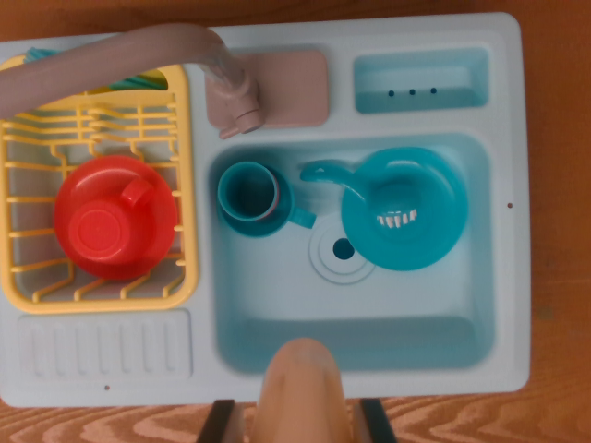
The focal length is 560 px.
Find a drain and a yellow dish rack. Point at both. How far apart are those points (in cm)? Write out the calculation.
Drain: pixel (335, 258), depth ≈ 46.8 cm
Yellow dish rack: pixel (46, 142), depth ≈ 44.4 cm
Offset in the image plane ≈ 24.5 cm
Depth offset = 46.8 − 44.4 = 2.4 cm
Straight-line distance = √(offset in the image plane² + depth offset²) = √(24.5² + 2.4²) = 24.6 cm
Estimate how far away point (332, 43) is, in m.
0.397
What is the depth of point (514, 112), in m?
0.394
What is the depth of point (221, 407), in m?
0.143
